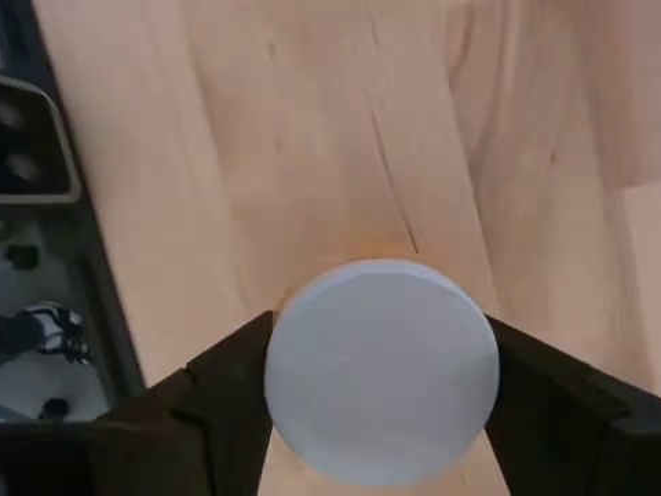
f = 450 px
- the surface at (282,43) compared to the surface at (441,280), nearer: surface at (441,280)
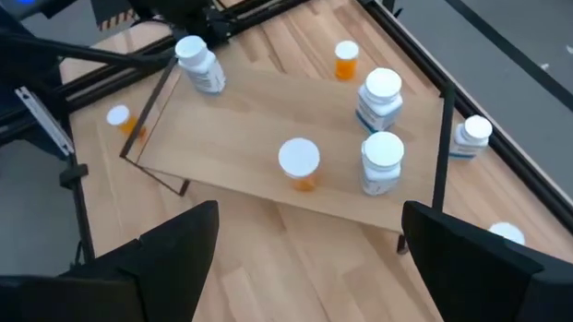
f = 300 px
- the surface at (423,295) compared to the surface at (10,120), nearer: surface at (423,295)
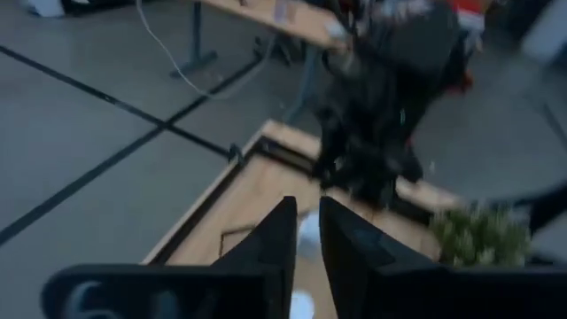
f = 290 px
- the surface at (266,85) compared to the surface at (469,256), nearer: surface at (469,256)
